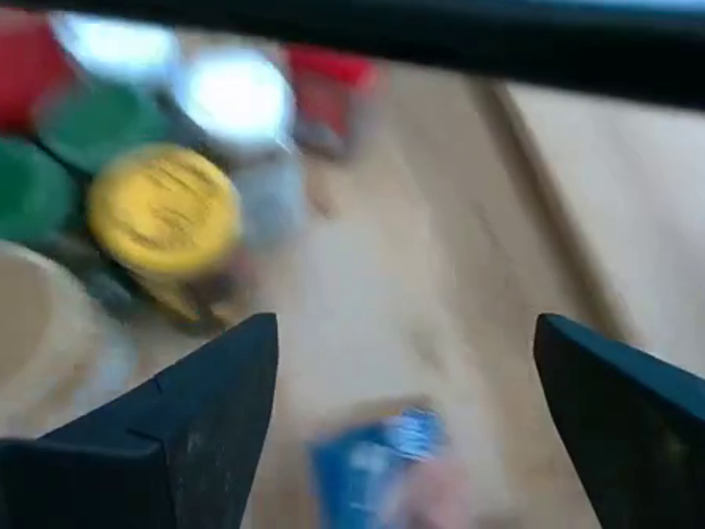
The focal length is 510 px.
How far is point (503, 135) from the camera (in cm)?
35.7
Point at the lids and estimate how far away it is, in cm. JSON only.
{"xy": [171, 210], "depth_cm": 18.8}
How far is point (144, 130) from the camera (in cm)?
20.3
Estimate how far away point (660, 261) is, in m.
0.273
